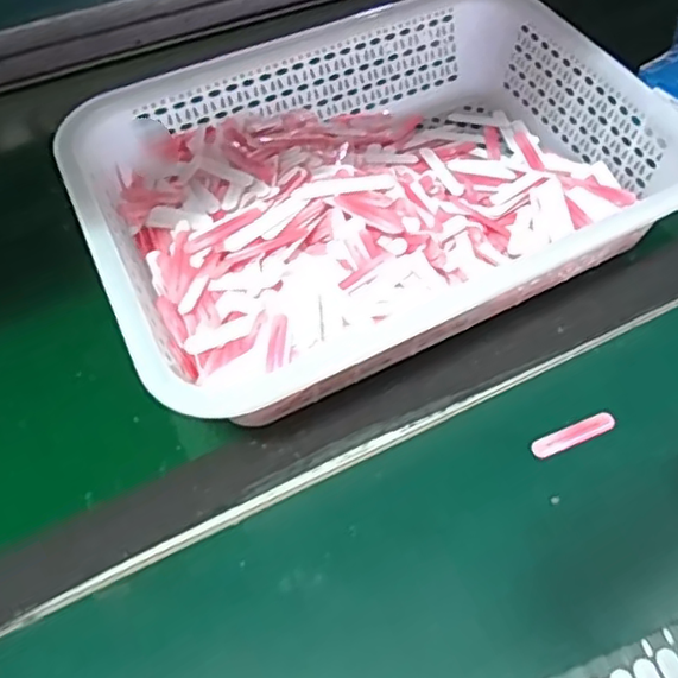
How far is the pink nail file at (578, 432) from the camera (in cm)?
41.1
